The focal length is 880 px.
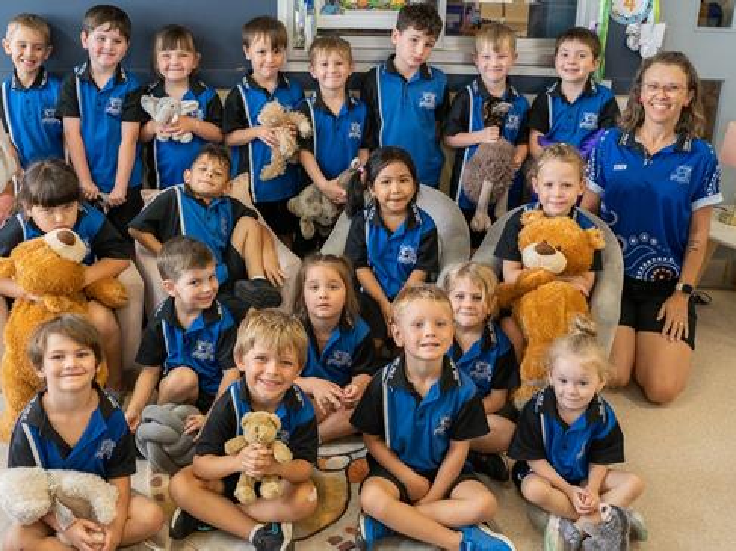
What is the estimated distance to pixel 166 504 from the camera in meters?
2.51

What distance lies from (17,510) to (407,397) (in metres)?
1.02

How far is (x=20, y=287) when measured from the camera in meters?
2.76

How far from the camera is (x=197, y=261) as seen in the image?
2704mm

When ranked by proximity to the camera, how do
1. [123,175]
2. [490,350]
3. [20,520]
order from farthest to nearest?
[123,175]
[490,350]
[20,520]

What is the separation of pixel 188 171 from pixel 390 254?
2.58ft

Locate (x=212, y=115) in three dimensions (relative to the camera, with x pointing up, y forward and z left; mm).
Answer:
(662, 3612, 643)

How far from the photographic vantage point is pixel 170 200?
10.3 feet

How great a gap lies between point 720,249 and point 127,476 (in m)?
3.22

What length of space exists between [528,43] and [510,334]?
1.61 m

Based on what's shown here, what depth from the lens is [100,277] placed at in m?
2.93

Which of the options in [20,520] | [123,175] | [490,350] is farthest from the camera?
[123,175]

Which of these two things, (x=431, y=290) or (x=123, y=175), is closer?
(x=431, y=290)

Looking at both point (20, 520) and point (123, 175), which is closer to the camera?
point (20, 520)

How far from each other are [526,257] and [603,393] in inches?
29.0

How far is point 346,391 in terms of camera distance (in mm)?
2756

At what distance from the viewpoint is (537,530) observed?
2488 millimetres

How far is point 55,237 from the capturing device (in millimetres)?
2746

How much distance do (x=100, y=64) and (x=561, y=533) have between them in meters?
2.45

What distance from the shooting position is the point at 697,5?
13.0 feet

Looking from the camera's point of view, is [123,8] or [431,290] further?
[123,8]

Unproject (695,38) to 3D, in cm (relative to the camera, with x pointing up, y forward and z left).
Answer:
(105, 400, -145)

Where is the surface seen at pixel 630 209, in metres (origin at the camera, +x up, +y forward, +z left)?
(0.25, 3.37, -0.99)
